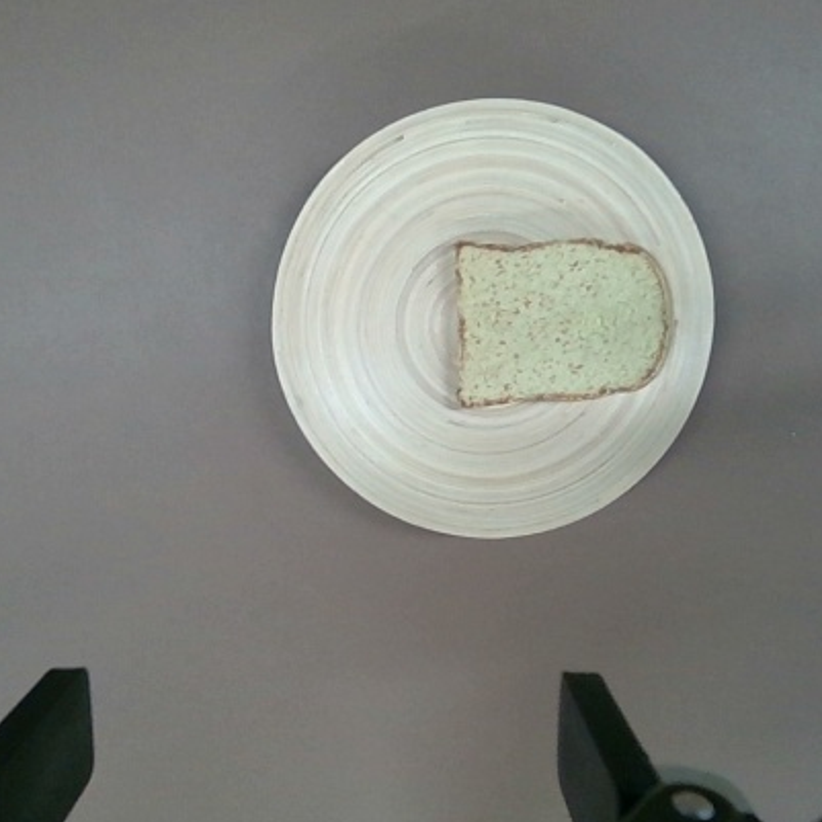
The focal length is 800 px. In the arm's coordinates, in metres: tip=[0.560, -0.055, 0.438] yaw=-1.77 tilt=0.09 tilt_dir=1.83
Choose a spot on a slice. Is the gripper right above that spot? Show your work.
Slice: at (562, 318)
Going straight down, the gripper lands at: (406, 429)
Offset right in the image ≈ 0.109 m
Offset up in the image ≈ 0.079 m
Image right, in the arm's axes = (cos(yaw), sin(yaw)) = (cos(-1.77), sin(-1.77)) = (-0.198, -0.980)
Image up, in the arm's axes = (-sin(yaw), cos(yaw)) = (0.980, -0.198)
Move = offset right × image right + offset up × image up = 0.109 × (-0.198, -0.980) + 0.079 × (0.980, -0.198) = (0.056, -0.122) m
Goal = tip + move = (0.560, -0.055) + (0.056, -0.122) = (0.616, -0.177) m
Length of the move = √(0.056² + (-0.122)²) = 0.134 m
Lined up (within 0.02 m)? 0.134 ≥ 0.02, so no
